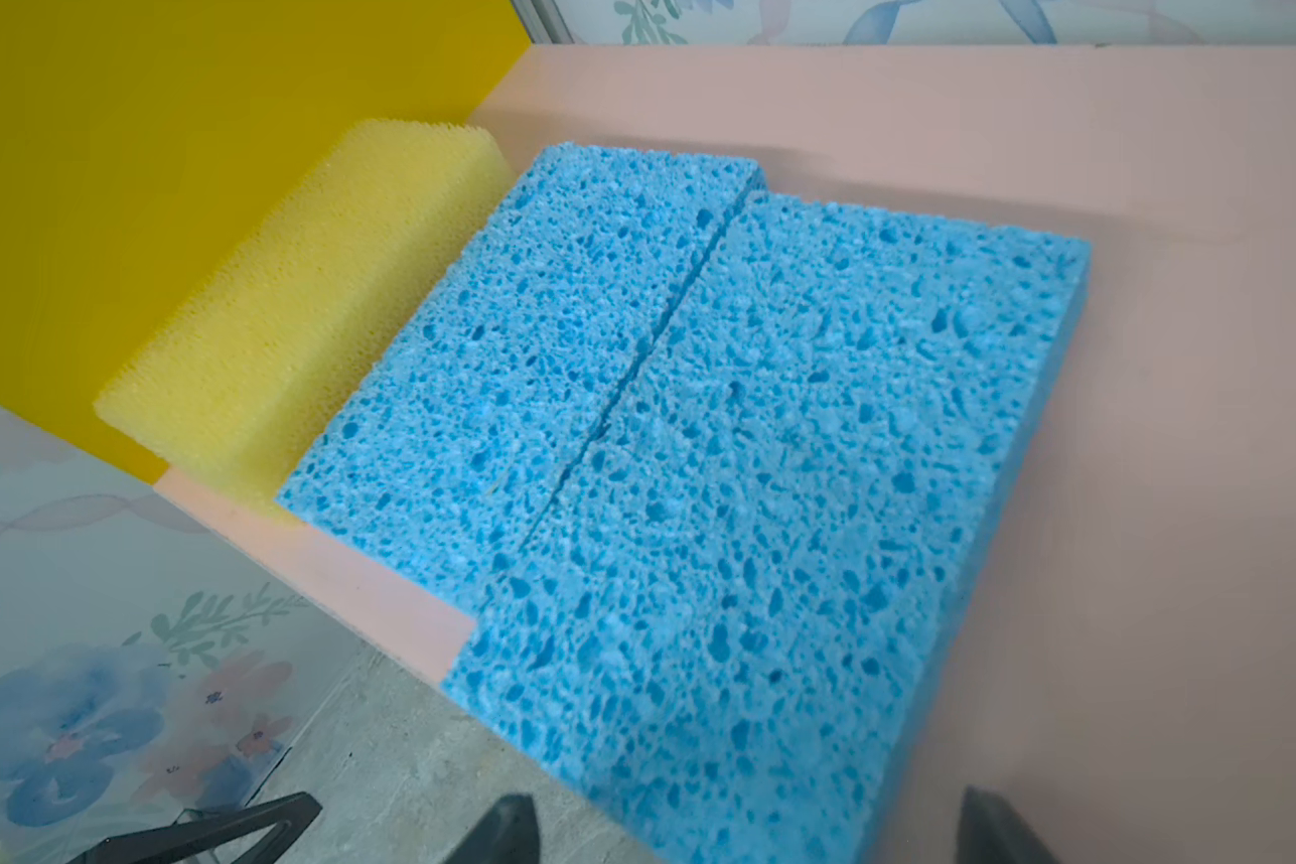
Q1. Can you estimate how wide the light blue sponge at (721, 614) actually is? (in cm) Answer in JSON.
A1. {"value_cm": 7.6}

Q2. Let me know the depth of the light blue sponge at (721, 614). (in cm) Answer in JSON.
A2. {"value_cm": 11.1}

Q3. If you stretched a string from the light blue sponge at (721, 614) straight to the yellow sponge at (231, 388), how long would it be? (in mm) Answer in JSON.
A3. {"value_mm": 140}

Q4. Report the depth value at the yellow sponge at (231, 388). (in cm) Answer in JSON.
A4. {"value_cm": 16.7}

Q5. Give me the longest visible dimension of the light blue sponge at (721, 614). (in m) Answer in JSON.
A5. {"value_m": 0.119}

